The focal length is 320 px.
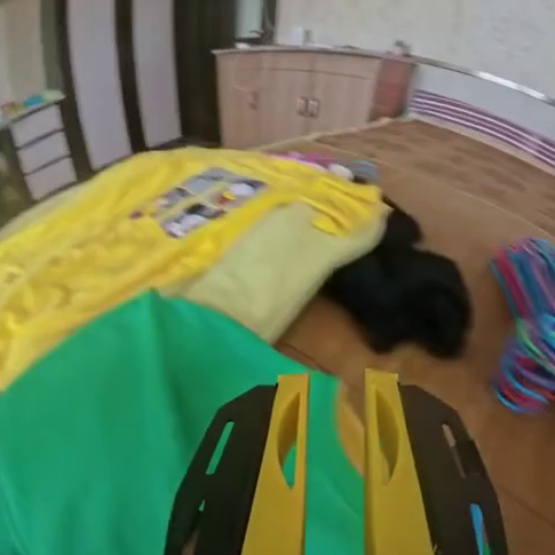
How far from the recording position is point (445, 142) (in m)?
1.42

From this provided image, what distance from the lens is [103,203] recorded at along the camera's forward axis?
2.116ft

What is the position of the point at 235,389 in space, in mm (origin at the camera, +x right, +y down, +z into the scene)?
(-45, 109, 309)

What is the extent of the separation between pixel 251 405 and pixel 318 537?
21.8 cm

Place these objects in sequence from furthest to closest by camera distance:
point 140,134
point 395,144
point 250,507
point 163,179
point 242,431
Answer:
point 140,134, point 395,144, point 163,179, point 242,431, point 250,507

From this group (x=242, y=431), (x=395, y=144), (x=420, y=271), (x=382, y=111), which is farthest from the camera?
(x=382, y=111)

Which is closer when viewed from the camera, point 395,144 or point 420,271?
point 420,271

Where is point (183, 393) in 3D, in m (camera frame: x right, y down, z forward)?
(-0.095, 0.106, 0.294)

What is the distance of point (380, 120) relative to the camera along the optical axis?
1635 mm

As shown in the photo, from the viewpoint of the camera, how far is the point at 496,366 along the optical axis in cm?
37.1

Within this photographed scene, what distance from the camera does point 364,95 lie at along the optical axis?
160.3 cm

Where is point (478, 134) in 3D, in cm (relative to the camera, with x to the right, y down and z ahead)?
(108.3, -91.1, 158.6)

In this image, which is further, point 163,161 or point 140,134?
point 140,134

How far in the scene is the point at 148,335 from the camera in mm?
330

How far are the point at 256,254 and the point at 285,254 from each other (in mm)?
37

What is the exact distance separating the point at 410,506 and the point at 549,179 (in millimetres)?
1890

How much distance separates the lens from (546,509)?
8.02 inches

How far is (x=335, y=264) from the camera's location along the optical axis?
1.471 ft

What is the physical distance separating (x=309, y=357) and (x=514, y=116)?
1930mm

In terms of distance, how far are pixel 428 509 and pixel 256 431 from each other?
0.05 metres

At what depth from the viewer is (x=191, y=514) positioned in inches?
2.34

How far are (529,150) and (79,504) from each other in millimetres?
2176

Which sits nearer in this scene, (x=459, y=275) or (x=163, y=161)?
(x=459, y=275)
